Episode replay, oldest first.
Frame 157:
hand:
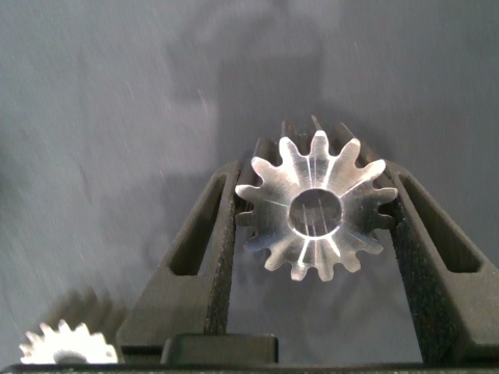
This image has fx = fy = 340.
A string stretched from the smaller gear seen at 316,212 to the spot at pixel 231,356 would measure 5.5cm.
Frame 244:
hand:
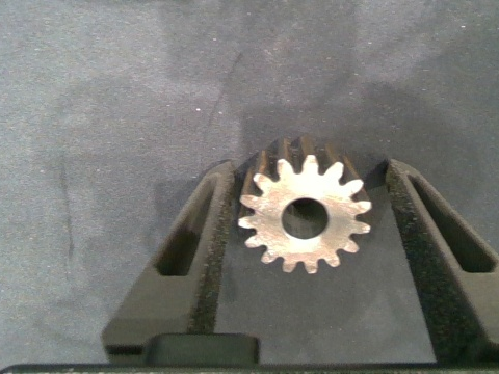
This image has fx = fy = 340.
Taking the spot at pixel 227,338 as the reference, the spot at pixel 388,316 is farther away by 8.8cm.
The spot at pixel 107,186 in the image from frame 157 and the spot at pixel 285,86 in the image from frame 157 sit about 9.2cm from each other.
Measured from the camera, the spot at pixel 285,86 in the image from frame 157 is 14.1cm away.
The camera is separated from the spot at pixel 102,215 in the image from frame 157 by 16.5cm.
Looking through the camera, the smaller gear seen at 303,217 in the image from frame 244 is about 11.5cm away.
